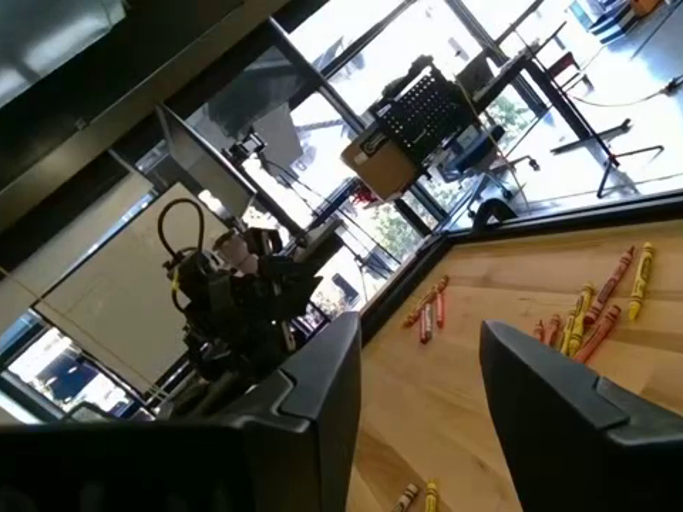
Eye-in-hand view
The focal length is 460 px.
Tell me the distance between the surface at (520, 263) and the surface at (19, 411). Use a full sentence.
The distance from the surface at (520, 263) to the surface at (19, 411) is 382cm.

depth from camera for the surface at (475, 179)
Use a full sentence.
The range from the camera to the surface at (475, 179) is 368cm.

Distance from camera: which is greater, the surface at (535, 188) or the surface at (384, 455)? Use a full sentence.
Measured from the camera, the farther of the surface at (535, 188) and the surface at (384, 455) is the surface at (535, 188).

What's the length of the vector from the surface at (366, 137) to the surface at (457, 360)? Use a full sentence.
The surface at (366, 137) and the surface at (457, 360) are 208cm apart.

